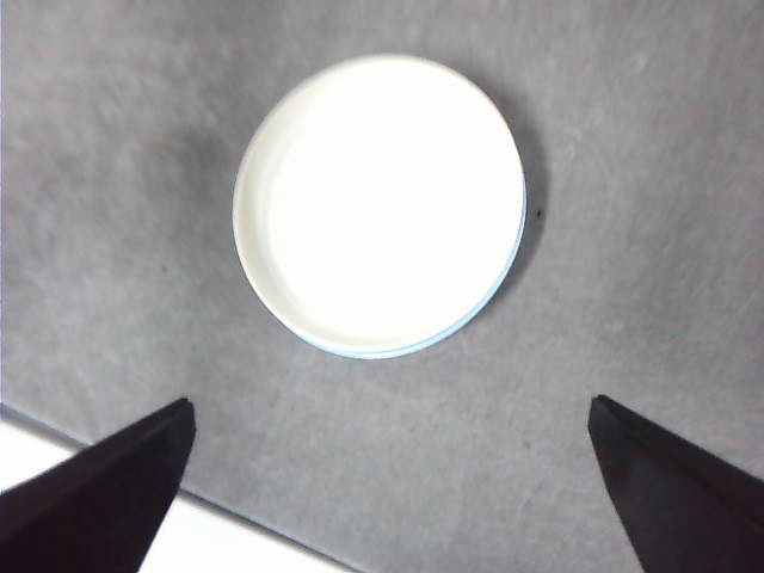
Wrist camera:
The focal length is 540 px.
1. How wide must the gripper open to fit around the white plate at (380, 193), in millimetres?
207 millimetres.
